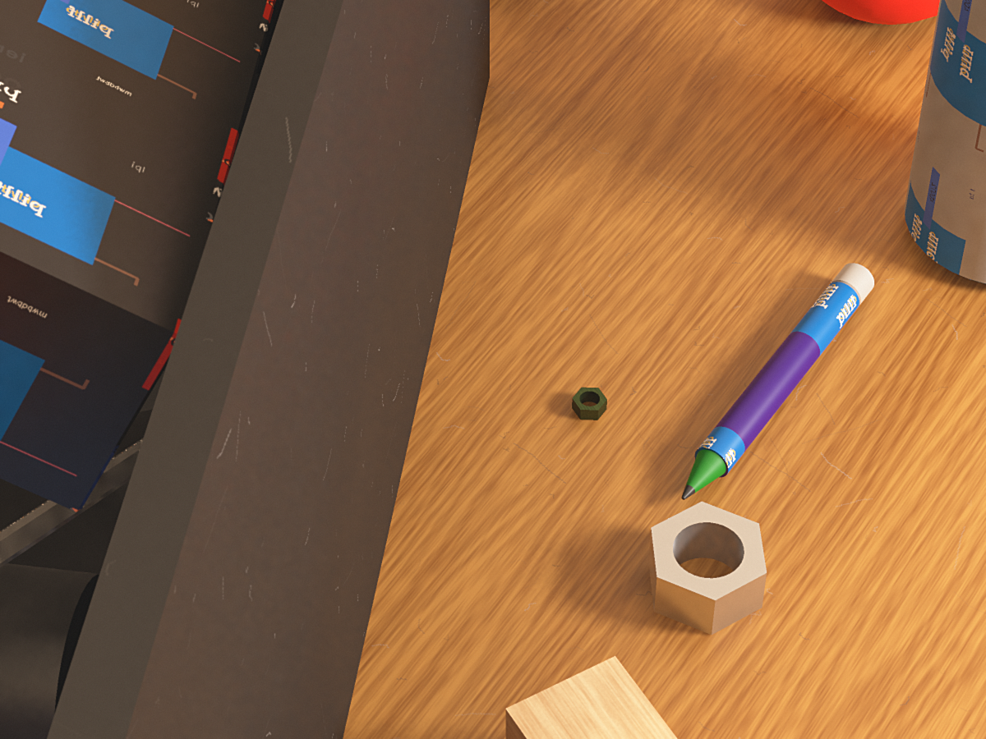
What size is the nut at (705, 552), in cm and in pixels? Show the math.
Real size: about 4.0 cm
Opposite edges: (700, 503), (715, 632)
Size in pixels = sqrt((715 - 700)^2 + (632 - 503)^2) = 130 px
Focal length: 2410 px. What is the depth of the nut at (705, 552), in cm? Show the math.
Distance = focal length * real size / size in pixels = 2410 * 4.0 / 130 = 74.2 cm
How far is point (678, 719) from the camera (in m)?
0.69
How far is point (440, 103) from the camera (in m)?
0.75
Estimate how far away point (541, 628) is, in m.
0.71
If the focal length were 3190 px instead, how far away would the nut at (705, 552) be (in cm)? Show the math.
Distance = focal length * real size / size in pixels = 3190 * 4.0 / 130 = 98.2 cm
